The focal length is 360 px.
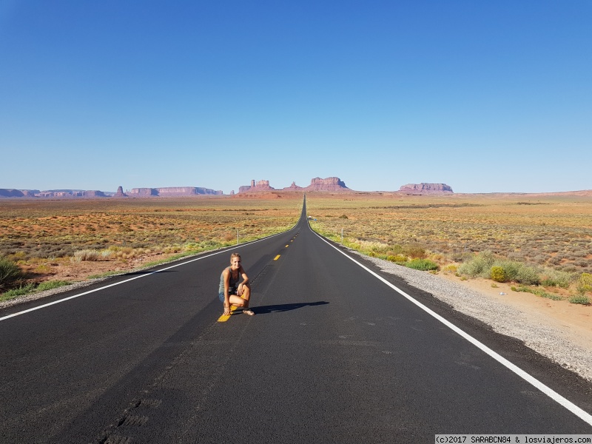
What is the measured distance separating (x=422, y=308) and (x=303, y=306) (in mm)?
2531

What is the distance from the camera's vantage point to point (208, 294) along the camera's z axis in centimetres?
872

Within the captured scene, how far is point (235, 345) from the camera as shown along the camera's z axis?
5176 millimetres

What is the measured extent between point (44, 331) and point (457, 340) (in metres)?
6.48

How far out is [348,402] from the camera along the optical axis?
3572 mm

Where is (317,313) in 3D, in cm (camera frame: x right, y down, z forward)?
(42, 180, 706)

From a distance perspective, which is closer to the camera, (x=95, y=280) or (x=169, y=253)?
(x=95, y=280)

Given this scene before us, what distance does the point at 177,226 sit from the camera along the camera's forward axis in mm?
55000

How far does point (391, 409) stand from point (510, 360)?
232 centimetres

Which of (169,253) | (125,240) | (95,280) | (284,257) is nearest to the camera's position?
(95,280)

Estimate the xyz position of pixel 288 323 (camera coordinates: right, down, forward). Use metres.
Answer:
(-0.14, 1.80, 6.38)

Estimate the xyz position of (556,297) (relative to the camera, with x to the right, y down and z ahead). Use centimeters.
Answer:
(723, 208, 992)

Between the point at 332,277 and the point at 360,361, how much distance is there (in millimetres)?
7131

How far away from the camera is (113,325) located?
6.05 m

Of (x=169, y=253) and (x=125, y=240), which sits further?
(x=125, y=240)

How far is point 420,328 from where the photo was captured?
6152 mm

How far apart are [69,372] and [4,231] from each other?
4871 centimetres

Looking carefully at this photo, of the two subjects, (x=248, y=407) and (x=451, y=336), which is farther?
(x=451, y=336)

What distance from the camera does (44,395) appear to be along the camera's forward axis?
3615 mm

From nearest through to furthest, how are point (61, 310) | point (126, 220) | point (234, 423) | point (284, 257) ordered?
point (234, 423), point (61, 310), point (284, 257), point (126, 220)

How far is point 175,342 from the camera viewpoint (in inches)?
205

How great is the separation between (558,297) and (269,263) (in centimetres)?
1000

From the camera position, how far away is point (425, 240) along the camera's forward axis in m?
33.2
